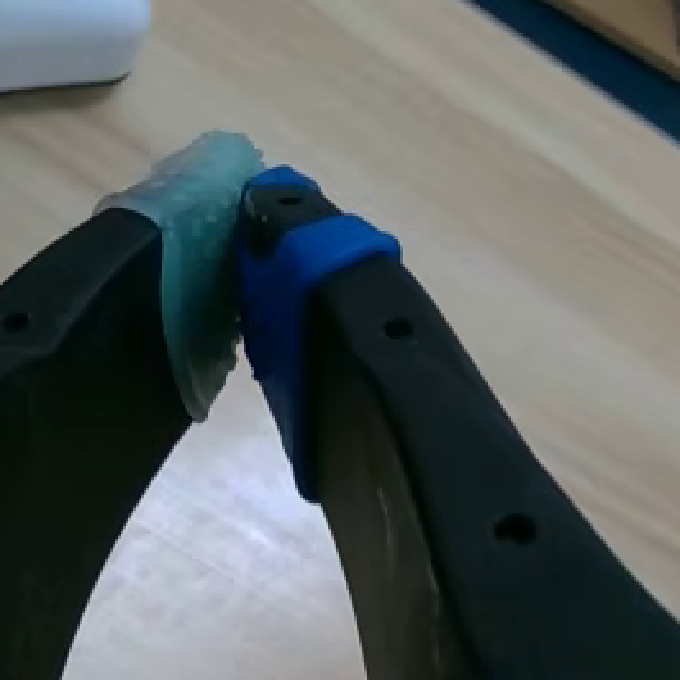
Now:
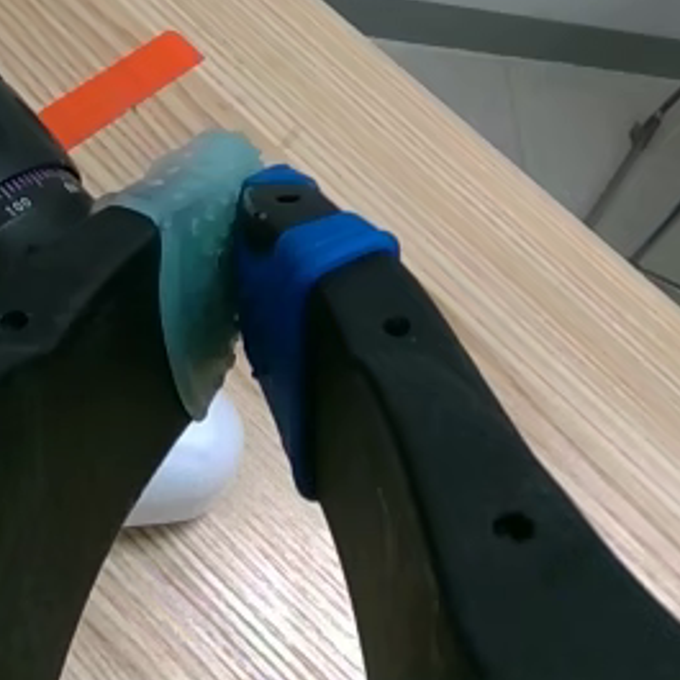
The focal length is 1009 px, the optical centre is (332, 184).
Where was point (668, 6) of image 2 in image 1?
out of view
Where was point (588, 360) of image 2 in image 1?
[365, 1]
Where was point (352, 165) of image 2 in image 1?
out of view
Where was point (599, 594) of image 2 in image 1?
on the gripper
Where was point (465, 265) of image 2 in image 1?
out of view
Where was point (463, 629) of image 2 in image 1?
on the gripper
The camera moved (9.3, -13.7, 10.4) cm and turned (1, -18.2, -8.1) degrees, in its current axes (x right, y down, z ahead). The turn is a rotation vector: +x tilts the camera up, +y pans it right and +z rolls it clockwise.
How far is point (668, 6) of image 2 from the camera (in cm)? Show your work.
Match in image 1: out of view, so can't triangulate
Depth ≈ 141.3 cm
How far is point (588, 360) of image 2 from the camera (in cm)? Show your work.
Match in image 1: (365, 1)
Lens distortion: small
Without the rotation = (365, 1) rotated by (-1, 18.2, 8.1) degrees = (726, 38)
Parallax in y = 38 − 360 = -322 px
Pixels from centre = 38 − 184 = -146 px
Depth = (focal length × move down − pixels from centre × move ahead) / parallax = (1009 × (-13.7) − (-146) × 10.4) / (-322) = (-13823.3 − (-1518.4)) / (-322) = -12304.9 / (-322) = 38.2 cm
